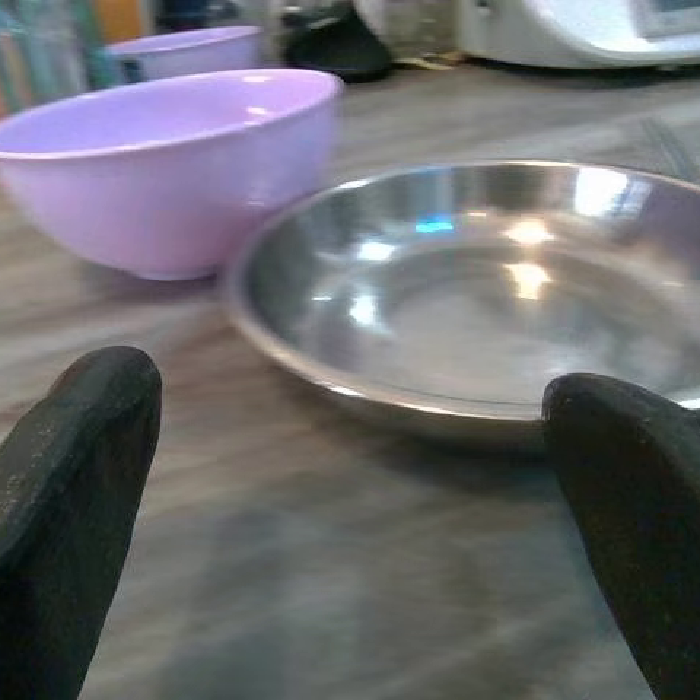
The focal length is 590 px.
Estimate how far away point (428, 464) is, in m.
0.140
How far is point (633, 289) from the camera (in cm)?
18.7
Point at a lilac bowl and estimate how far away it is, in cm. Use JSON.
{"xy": [150, 178], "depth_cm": 18.0}
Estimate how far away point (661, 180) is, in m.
0.194
